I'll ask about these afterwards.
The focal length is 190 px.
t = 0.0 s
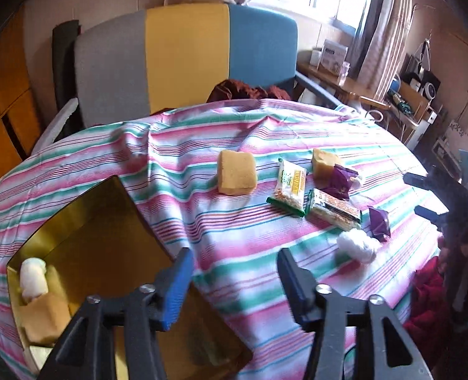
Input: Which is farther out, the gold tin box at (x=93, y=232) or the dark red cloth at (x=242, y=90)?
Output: the dark red cloth
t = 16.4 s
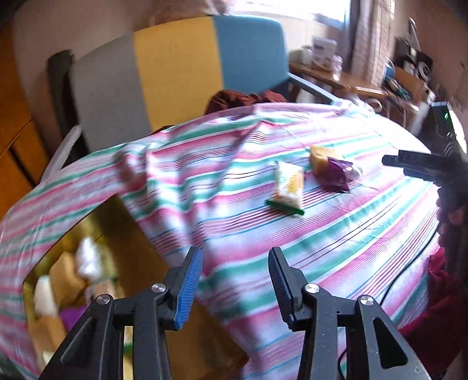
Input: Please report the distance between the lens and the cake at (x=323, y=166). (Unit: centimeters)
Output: 32.2 cm
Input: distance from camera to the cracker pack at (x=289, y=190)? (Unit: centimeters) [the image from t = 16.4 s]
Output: 28.6 cm
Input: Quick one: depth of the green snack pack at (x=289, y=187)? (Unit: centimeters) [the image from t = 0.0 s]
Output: 29.0 cm
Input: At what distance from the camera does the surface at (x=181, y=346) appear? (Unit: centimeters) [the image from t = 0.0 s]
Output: 15.4 cm
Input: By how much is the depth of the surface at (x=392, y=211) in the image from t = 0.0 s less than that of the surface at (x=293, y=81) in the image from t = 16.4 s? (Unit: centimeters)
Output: 56.0 cm
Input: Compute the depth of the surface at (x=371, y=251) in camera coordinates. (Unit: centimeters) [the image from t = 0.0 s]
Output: 21.5 cm
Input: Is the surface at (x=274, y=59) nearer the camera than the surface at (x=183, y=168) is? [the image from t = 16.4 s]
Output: nope
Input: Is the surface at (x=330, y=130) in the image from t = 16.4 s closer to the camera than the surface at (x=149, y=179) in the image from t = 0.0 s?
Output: nope
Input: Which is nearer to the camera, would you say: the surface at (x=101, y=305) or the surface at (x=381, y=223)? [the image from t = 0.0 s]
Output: the surface at (x=101, y=305)
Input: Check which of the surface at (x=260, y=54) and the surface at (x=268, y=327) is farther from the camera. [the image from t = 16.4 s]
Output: the surface at (x=260, y=54)
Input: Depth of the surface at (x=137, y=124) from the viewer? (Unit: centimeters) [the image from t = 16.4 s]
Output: 81.5 cm
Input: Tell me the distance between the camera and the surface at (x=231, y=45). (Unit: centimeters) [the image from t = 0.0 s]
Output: 70.3 cm
